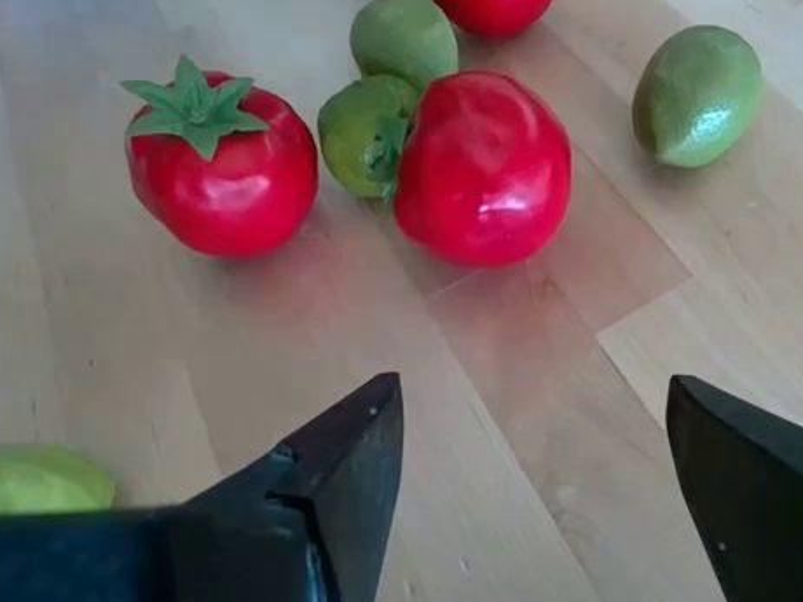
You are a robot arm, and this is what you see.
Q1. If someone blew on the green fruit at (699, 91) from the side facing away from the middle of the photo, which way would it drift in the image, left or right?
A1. Left

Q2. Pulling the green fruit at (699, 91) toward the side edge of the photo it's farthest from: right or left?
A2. Left

